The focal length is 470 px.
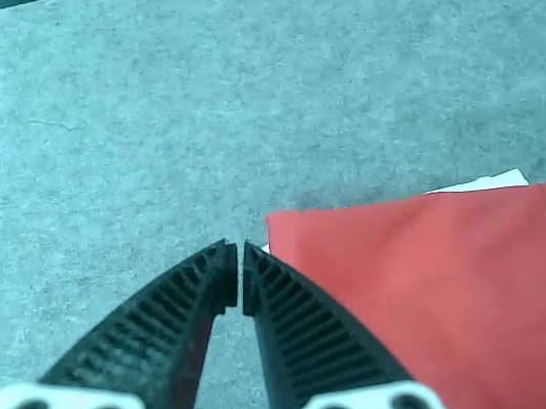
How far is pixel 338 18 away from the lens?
1.059 ft

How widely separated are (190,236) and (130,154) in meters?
0.07

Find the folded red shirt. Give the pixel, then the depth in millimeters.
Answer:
(435, 283), 258 millimeters

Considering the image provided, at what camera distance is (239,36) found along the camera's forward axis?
33.0 cm

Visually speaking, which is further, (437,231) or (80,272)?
(80,272)

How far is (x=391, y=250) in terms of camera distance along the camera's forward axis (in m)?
0.27

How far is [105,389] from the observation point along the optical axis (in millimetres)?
81

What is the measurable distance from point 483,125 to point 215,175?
17.6 centimetres

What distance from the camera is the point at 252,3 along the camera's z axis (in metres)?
0.33

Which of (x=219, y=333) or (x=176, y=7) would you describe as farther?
(x=176, y=7)

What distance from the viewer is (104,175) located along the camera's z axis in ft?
1.07

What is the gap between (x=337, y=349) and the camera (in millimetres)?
93

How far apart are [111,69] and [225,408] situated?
245mm

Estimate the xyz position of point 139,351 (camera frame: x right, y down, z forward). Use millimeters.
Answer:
(-25, 28, 90)

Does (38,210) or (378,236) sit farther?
(38,210)

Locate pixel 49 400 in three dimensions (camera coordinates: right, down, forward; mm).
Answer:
(-35, 31, 75)

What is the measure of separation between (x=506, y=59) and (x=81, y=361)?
312 mm

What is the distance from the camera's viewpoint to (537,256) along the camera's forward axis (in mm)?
254
